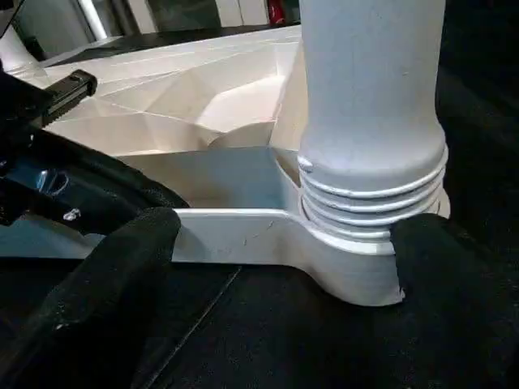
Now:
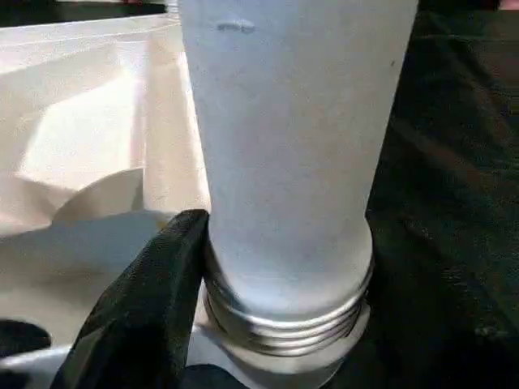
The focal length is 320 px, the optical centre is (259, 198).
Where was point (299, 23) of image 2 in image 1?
out of view
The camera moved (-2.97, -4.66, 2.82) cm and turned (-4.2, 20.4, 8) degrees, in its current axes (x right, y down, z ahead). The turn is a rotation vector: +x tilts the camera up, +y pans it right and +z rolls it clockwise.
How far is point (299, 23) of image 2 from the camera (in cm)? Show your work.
Same point in image 1: out of view, so can't triangulate
Depth ≈ 4.2 cm
